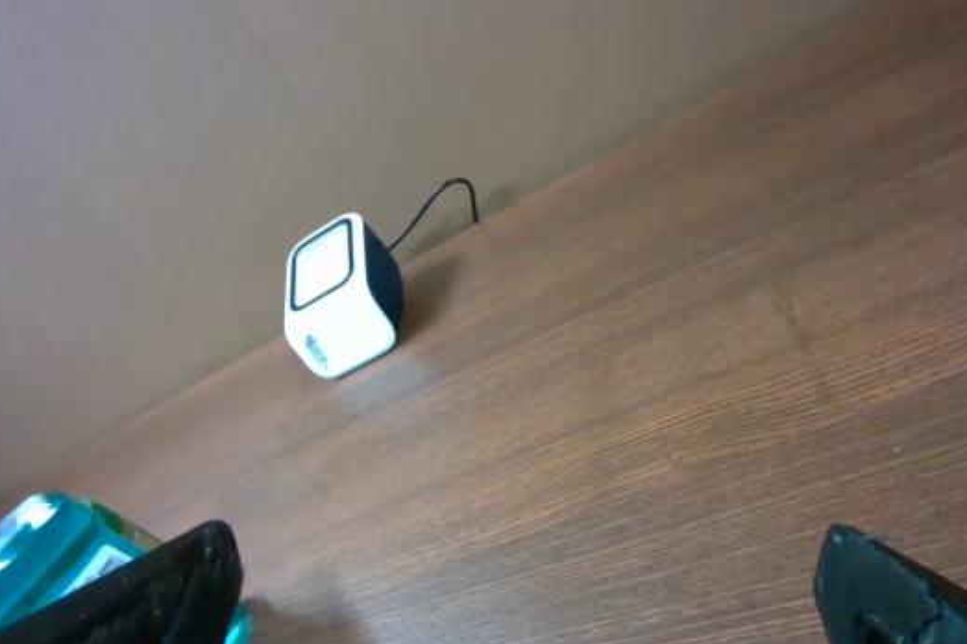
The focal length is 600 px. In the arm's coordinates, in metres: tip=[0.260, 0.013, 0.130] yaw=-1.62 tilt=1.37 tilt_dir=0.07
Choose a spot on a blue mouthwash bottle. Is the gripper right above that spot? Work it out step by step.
Blue mouthwash bottle: pixel (19, 561)
Going straight down, the gripper lands: below the picture
Gap right in the picture ≈ -0.293 m
Gap up in the picture ≈ 0.099 m
Picture right, in the arm's axes = (cos(yaw), sin(yaw)) = (cos(-1.62), sin(-1.62)) = (-0.049, -0.999)
Picture up, in the arm's axes = (-sin(yaw), cos(yaw)) = (0.999, -0.049)
Move = gap right × picture right + gap up × picture up = -0.293 × (-0.049, -0.999) + 0.099 × (0.999, -0.049) = (0.113, 0.288) m
New position = tip + move = (0.260, 0.013) + (0.113, 0.288) = (0.373, 0.301) m
Length of the move = √(0.113² + 0.288²) = 0.309 m
Lined up (within 0.02 m)? 0.309 ≥ 0.02, so no
